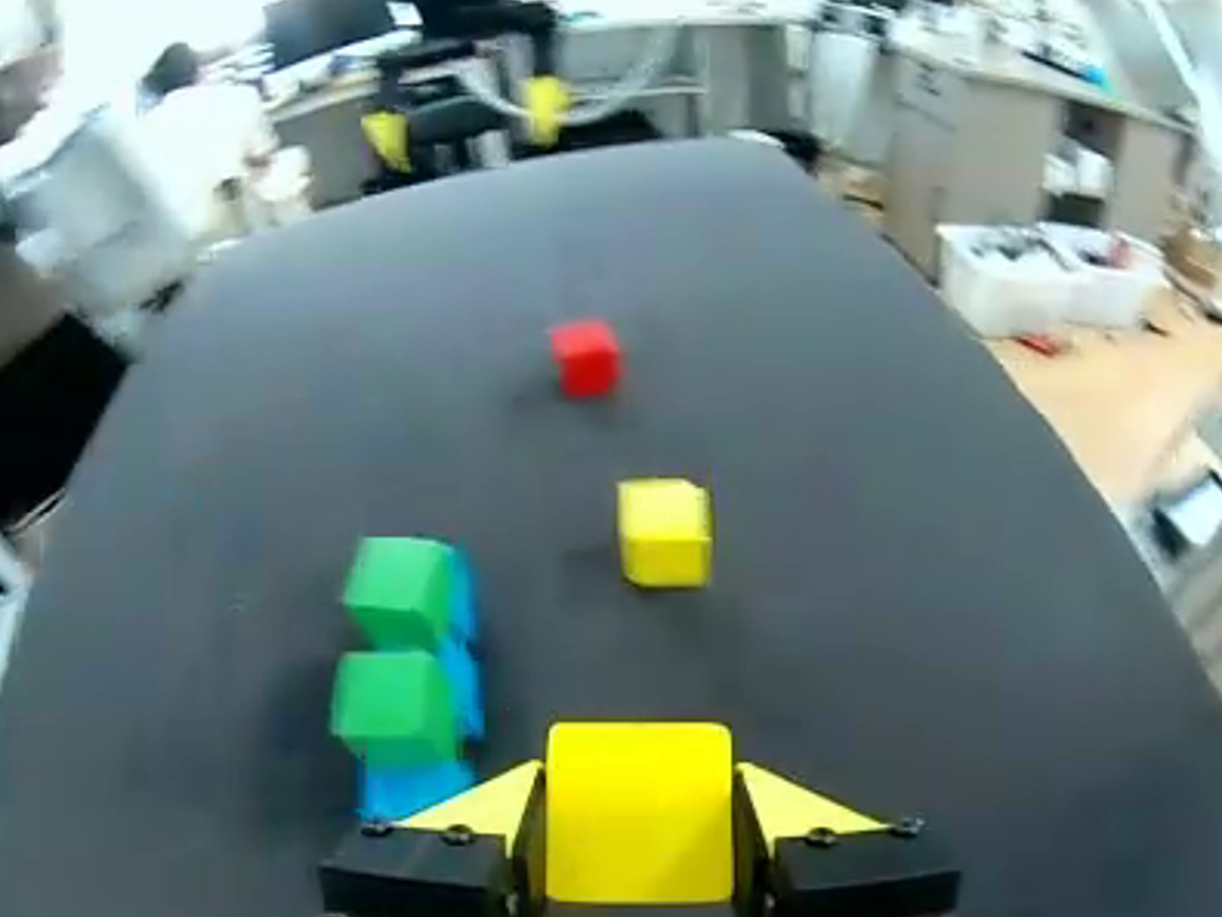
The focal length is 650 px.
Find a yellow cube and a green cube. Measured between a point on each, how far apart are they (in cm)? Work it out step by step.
Yellow cube: pixel (665, 514), depth ≈ 26.5 cm
Green cube: pixel (399, 582), depth ≈ 21.6 cm
Offset across the image ≈ 9.7 cm
Depth offset = 26.5 − 21.6 = 4.9 cm
Total distance = √(offset across the image² + depth offset²) = √(9.7² + 4.9²) = 10.9 cm
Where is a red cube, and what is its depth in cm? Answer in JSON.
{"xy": [584, 344], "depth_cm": 34.6}
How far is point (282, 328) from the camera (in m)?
0.465
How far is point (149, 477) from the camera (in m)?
0.362
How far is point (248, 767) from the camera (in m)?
0.231
